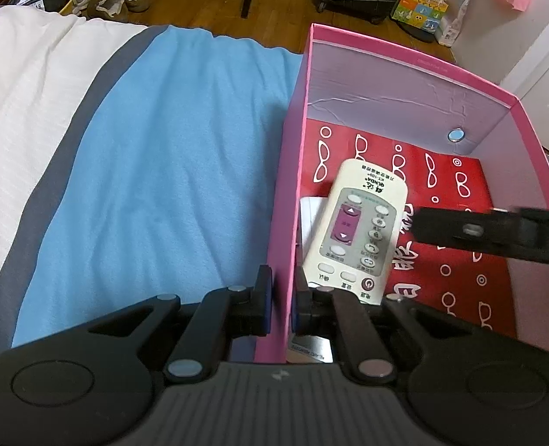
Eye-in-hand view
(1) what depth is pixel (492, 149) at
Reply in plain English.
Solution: The range from the camera to pixel (492, 149) is 10.0 inches.
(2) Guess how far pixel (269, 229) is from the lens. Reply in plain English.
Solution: Pixel (269, 229) lies at roughly 9.4 inches from the camera.
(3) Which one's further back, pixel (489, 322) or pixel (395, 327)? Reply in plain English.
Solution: From the camera's viewpoint, the farther of pixel (489, 322) and pixel (395, 327) is pixel (489, 322).
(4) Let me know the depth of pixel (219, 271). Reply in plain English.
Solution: The camera is separated from pixel (219, 271) by 8.6 inches.
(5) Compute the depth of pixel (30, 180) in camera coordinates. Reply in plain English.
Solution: Pixel (30, 180) appears at a camera distance of 8.3 inches.
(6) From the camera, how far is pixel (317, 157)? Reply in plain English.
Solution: The distance between the lens and pixel (317, 157) is 10.0 inches.
